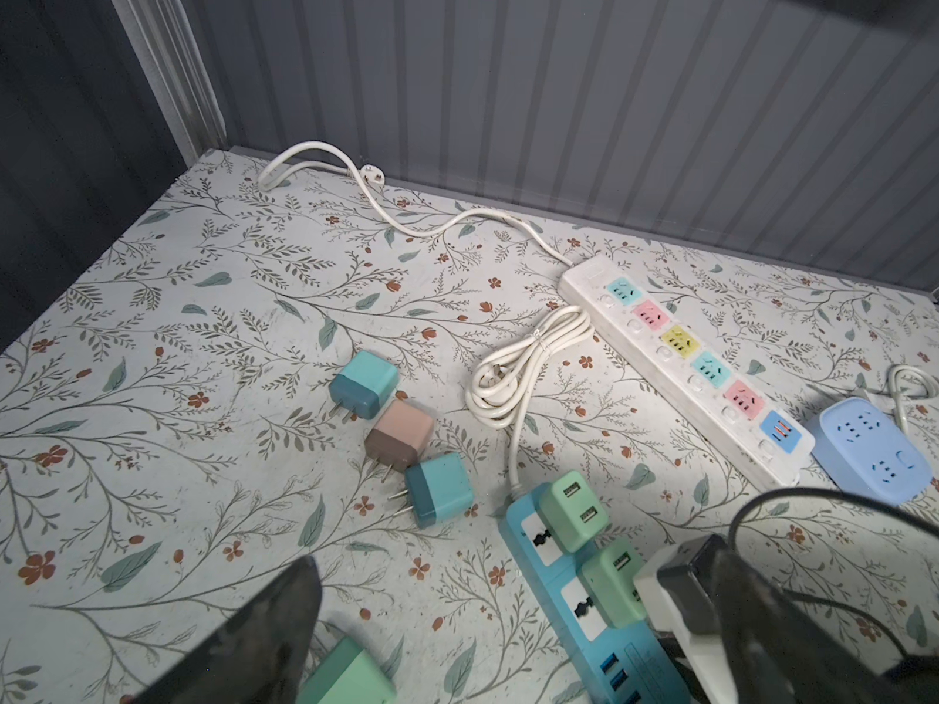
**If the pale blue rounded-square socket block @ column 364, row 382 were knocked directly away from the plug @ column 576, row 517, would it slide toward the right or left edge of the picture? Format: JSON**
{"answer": "left"}

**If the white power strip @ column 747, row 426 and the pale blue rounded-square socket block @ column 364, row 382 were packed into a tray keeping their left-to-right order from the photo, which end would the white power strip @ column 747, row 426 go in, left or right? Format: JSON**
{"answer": "right"}

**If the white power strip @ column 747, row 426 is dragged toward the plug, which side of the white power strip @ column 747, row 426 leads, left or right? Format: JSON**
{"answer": "left"}

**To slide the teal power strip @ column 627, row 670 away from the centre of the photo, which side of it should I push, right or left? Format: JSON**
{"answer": "left"}

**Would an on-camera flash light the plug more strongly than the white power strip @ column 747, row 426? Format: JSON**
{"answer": "yes"}

